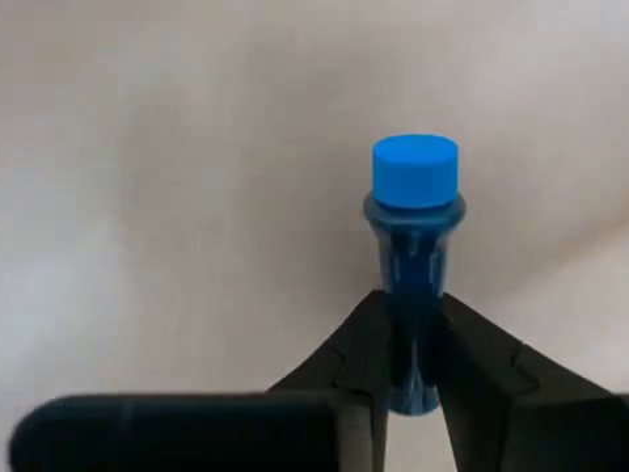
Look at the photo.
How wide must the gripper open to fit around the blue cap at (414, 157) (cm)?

1.5 centimeters.

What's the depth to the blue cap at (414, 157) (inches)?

3.0 inches.

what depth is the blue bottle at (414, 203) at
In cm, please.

7.9 centimeters.

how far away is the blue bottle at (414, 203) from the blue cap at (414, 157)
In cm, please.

0.8 centimeters.

